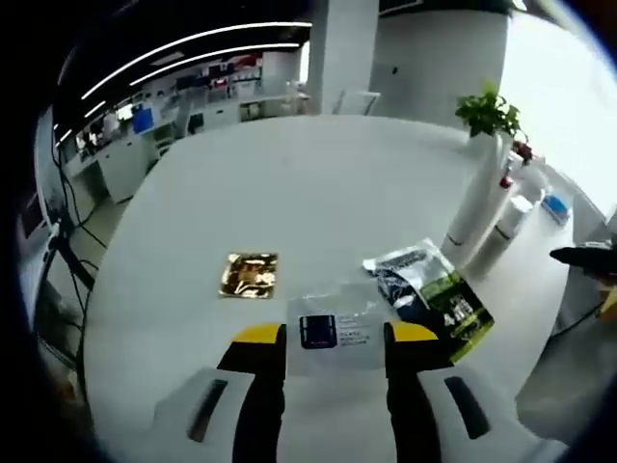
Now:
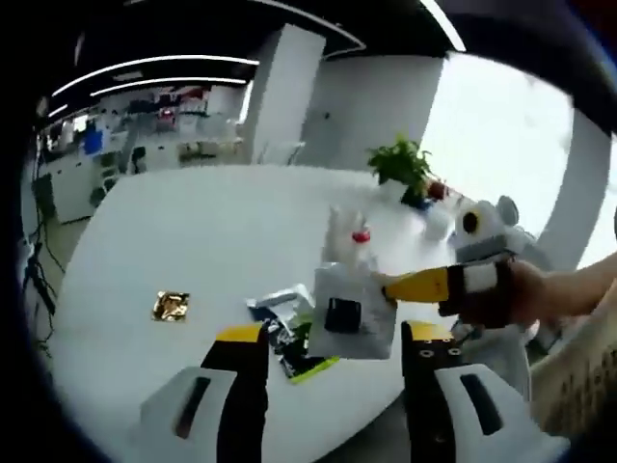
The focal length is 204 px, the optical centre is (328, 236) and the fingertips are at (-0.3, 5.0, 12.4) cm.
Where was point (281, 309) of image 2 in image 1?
[410, 271]
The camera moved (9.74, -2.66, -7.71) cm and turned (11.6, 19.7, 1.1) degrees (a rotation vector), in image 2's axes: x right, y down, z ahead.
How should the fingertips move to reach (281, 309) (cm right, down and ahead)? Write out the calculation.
Match in image 1: (410, 271)
Lens distortion: too large to triangulate
Estimated depth: about 32.5 cm
Right of the camera: about -7.9 cm
Down from the camera: about 12.2 cm
Offset = (right, down, depth) - fingertips = (-7.9, 12.2, 32.5) - (-0.3, 5.0, 12.4) = (-7.6, 7.2, 20.1) cm
Between the fingers? no
